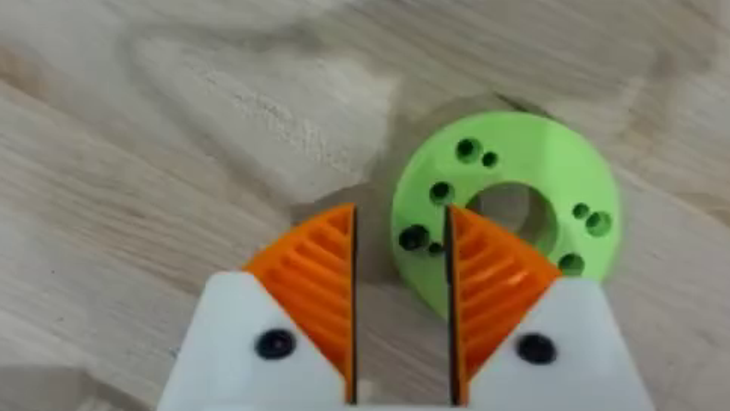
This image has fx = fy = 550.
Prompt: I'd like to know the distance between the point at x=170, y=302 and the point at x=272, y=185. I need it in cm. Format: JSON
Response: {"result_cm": 6.9}

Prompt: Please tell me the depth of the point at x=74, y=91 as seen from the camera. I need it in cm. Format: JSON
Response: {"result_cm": 22.6}

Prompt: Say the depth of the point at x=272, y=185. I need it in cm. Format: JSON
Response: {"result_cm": 23.0}

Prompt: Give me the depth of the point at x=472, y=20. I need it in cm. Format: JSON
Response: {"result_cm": 21.3}

